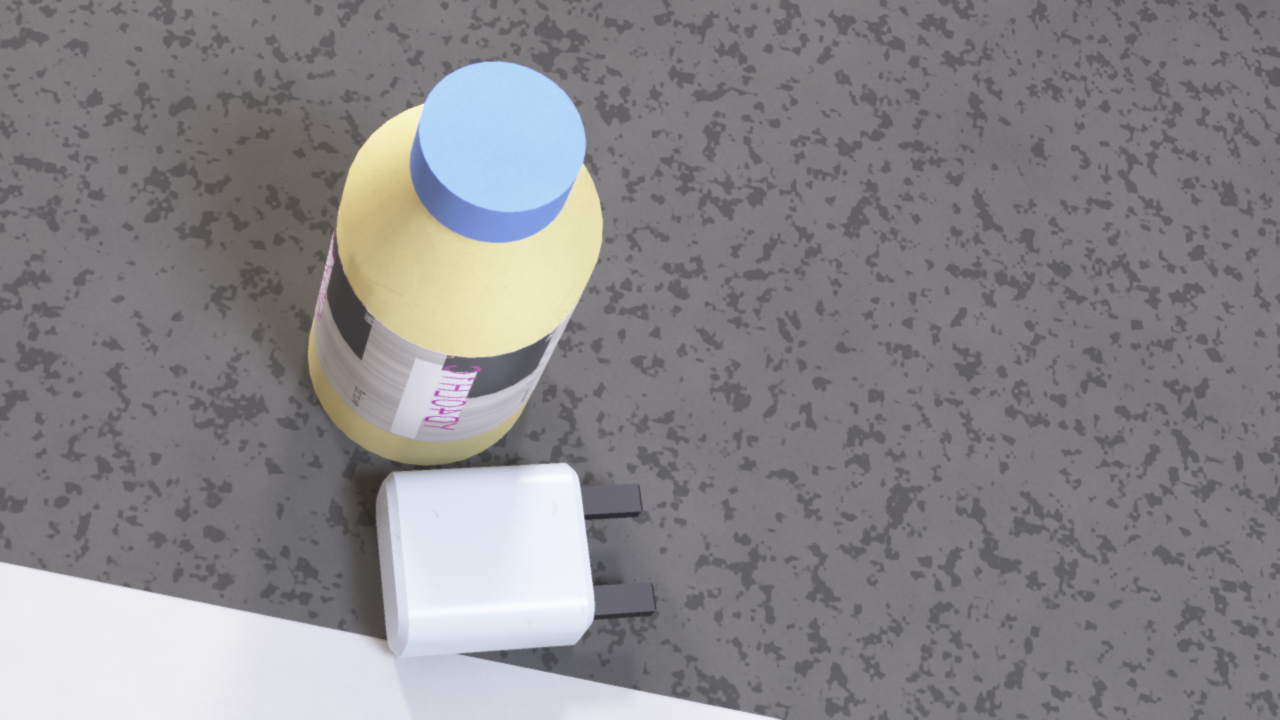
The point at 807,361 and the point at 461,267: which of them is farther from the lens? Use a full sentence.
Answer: Depth comparison of the point at 807,361 and the point at 461,267: the farther is the point at 807,361.
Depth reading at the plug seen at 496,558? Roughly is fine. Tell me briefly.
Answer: The plug seen at 496,558 sits 18 inches from the camera.
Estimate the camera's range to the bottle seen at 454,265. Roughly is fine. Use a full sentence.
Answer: The estimated depth of the bottle seen at 454,265 from the camera is 16 inches.
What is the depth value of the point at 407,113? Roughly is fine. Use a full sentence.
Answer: The range from the camera to the point at 407,113 is 17 inches.
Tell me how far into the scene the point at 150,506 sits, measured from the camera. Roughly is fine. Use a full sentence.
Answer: In camera coordinates, the point at 150,506 has a depth of 18 inches.
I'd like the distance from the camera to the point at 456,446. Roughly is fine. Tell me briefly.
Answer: The scene depth at the point at 456,446 is 18 inches.
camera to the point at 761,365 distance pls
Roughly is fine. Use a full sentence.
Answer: Relative to the camera, the point at 761,365 sits at a depth of 20 inches.
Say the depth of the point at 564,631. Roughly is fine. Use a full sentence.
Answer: In this image, the depth of the point at 564,631 is roughly 18 inches.
